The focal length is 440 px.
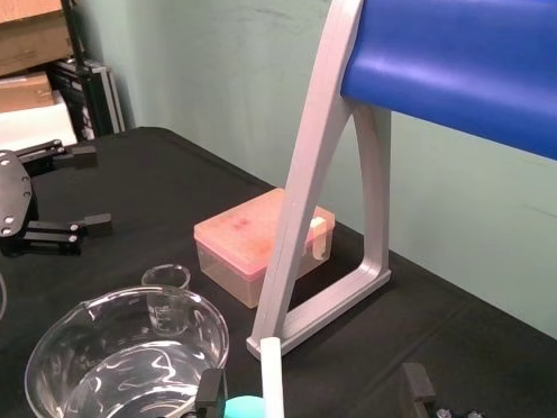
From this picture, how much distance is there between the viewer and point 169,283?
383mm

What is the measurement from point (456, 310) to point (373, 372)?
112 millimetres

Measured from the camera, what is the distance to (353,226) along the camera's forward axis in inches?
35.97

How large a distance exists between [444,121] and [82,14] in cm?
174.2

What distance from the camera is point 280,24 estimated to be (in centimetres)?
87.3

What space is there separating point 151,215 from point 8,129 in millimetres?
1210

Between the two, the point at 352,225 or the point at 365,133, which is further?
the point at 352,225

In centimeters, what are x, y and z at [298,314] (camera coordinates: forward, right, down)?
(37.1, 1.7, 8.9)

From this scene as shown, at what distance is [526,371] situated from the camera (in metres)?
0.340

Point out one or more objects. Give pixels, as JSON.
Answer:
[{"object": "rod", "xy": [274, 396]}]

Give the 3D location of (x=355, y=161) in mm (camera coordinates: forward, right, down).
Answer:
(843, 146, -90)

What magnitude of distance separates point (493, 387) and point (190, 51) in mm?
1067

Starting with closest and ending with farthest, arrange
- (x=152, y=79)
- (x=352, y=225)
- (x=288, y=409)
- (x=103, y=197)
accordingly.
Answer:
1. (x=288, y=409)
2. (x=103, y=197)
3. (x=352, y=225)
4. (x=152, y=79)

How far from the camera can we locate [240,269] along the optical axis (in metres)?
0.380

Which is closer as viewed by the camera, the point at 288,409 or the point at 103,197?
the point at 288,409

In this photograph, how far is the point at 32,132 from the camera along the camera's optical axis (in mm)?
1502

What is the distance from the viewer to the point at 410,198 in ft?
2.527

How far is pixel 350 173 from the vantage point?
0.863 meters
